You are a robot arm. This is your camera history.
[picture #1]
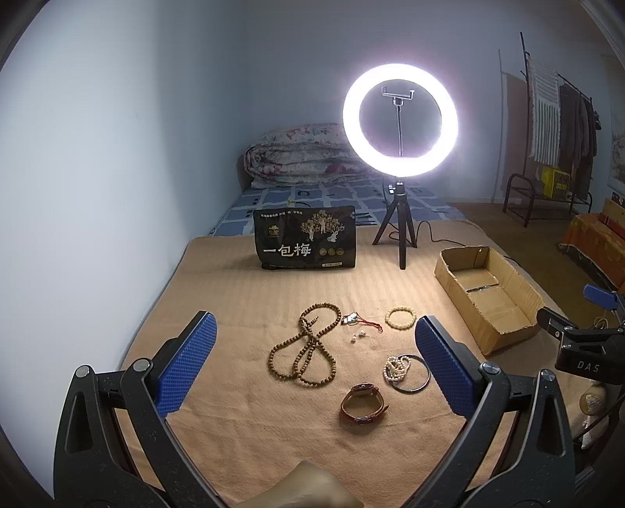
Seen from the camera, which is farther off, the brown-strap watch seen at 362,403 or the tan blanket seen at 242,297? tan blanket
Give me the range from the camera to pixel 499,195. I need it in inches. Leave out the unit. 72.3
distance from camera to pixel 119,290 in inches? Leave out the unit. 14.7
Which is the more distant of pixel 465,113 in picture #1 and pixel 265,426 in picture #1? pixel 465,113 in picture #1
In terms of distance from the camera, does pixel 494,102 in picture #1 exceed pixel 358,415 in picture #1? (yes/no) yes
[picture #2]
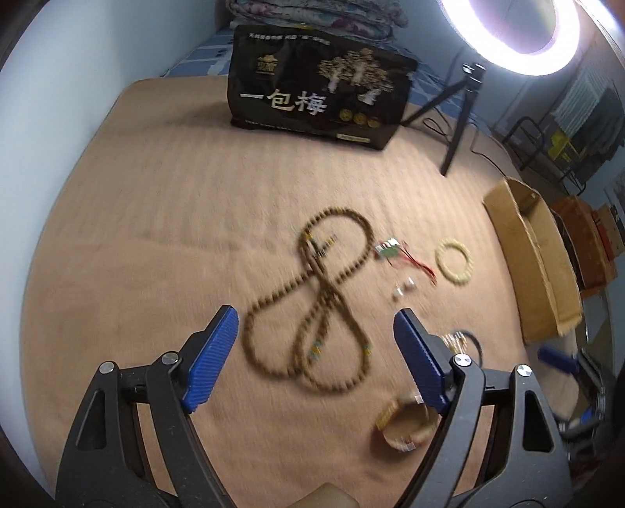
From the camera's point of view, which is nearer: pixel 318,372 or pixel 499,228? pixel 318,372
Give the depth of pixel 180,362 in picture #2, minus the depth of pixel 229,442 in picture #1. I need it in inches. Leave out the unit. -6.4
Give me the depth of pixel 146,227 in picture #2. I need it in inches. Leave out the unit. 8.0
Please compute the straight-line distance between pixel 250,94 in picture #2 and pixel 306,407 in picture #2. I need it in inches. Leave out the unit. 13.7
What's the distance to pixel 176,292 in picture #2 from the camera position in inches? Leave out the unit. 7.2
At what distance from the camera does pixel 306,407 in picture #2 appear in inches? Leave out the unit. 6.4
